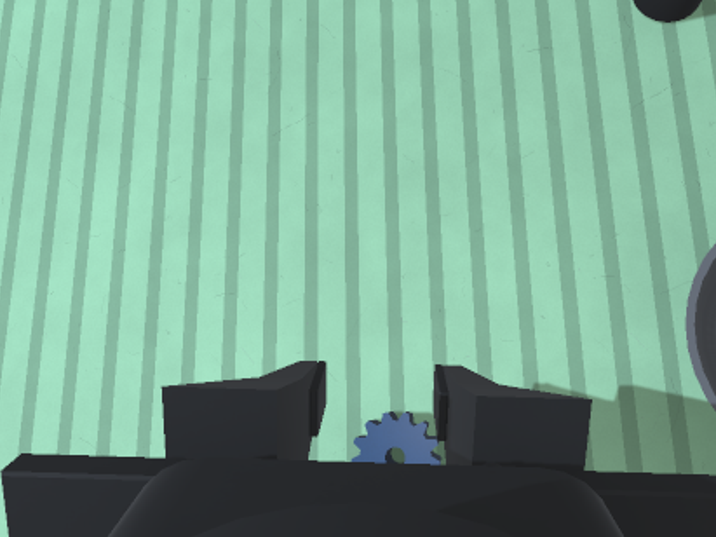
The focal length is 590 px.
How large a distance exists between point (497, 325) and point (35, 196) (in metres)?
0.22

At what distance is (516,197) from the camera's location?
248 millimetres

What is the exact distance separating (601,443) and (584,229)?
0.281ft

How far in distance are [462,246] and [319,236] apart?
6.2 centimetres

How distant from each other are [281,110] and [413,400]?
144mm

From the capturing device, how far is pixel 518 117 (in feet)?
0.84

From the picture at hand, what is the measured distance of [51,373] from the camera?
26.4 cm

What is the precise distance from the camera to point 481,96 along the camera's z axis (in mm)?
261

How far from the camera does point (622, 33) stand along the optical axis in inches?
10.11

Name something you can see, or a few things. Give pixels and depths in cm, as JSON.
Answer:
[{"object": "gear", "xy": [396, 436], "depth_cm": 21.4}]

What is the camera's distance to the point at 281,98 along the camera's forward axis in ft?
0.91

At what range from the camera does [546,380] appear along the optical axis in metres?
0.23

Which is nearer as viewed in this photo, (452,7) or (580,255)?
(580,255)

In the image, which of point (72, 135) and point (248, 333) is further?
point (72, 135)

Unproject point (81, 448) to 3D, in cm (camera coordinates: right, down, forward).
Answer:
(-11.7, 7.6, 25.4)

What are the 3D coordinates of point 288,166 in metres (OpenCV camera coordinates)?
(-0.031, -0.046, 0.269)

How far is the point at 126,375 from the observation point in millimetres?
259
